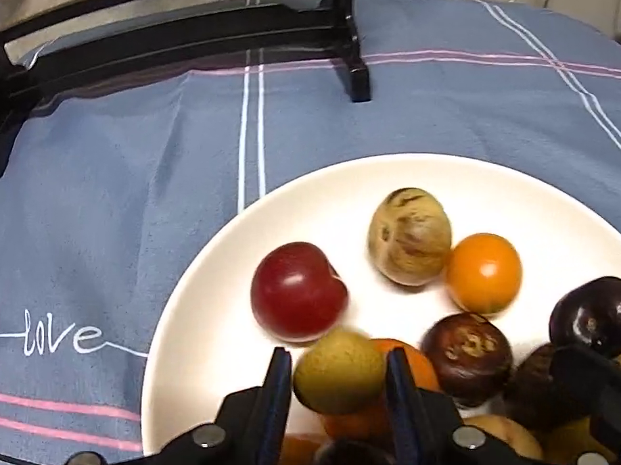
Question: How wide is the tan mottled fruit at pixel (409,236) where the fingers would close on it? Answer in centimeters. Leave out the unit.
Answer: 4.0

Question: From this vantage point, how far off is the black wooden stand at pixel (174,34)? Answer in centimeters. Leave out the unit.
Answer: 31.2

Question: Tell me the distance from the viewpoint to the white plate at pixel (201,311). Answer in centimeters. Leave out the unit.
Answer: 17.3

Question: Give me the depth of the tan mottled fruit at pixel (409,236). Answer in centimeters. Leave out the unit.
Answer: 18.0

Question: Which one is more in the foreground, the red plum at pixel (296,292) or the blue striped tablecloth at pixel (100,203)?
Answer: red plum

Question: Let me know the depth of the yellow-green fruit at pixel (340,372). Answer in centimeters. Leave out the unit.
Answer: 10.9

